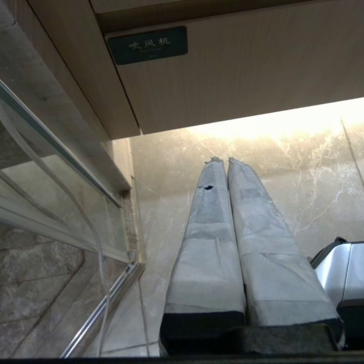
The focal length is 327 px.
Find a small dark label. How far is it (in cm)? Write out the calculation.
Position in the image: (146, 44)
Opposite edges: (110, 52), (187, 39)
Size in the image = sqrt((187 - 110)**2 + (52 - 39)**2) = 78 px
Physical size ~ 9.0 cm
Distance from the camera = focal length * physical size / size in the image = 327 * 9.0 / 78 = 37.7 cm
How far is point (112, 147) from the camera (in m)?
0.565
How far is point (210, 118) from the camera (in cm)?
59.4
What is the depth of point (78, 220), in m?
0.396
